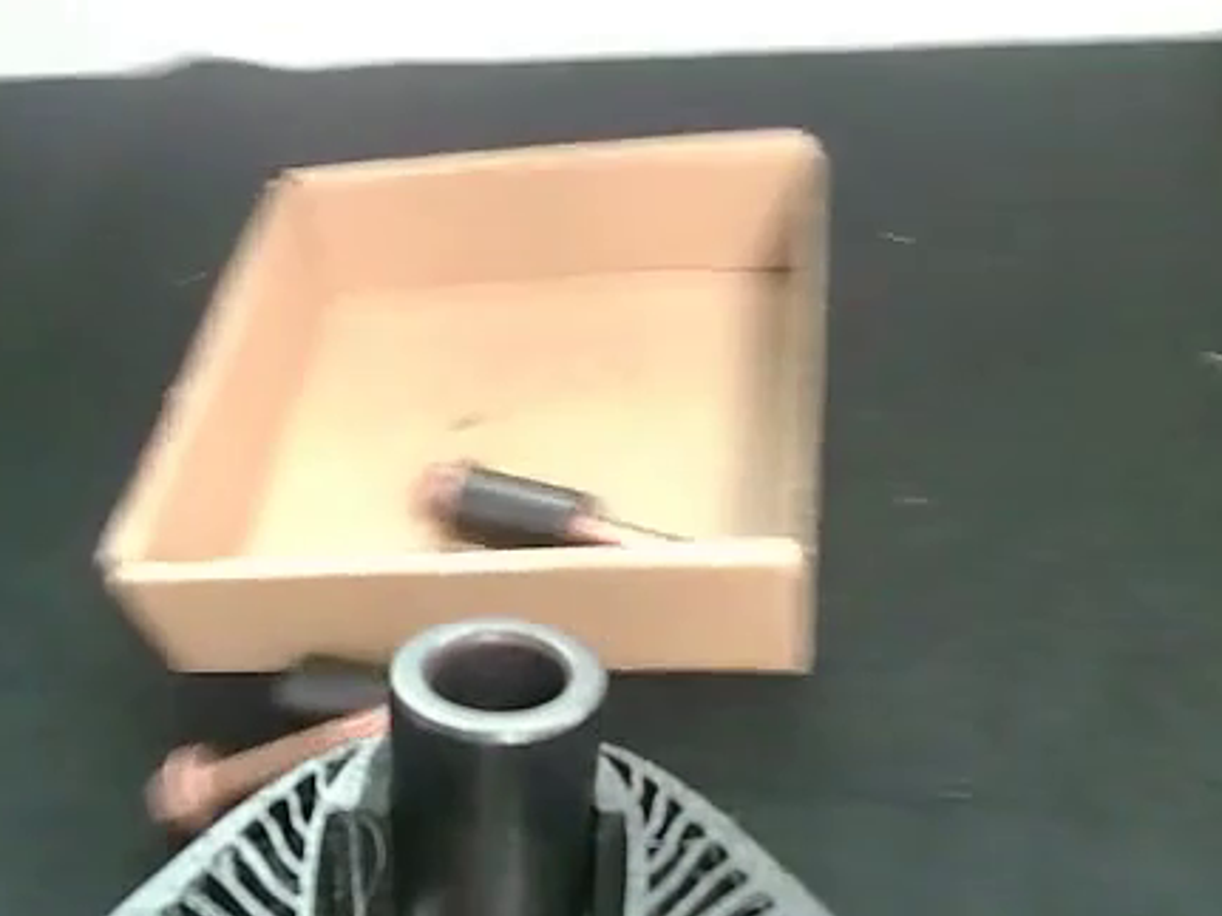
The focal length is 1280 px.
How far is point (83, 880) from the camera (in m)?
0.310
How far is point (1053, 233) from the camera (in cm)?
38.0
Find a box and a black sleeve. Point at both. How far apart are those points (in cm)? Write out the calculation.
Box: pixel (758, 239), depth ≈ 37.7 cm
Black sleeve: pixel (494, 838), depth ≈ 11.5 cm
Gap across the image ≈ 13.9 cm
Depth gap = 37.7 - 11.5 = 26.2 cm
Distance = √(gap across the image² + depth gap²) = √(13.9² + 26.2²) = 29.7 cm
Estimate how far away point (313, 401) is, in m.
0.386
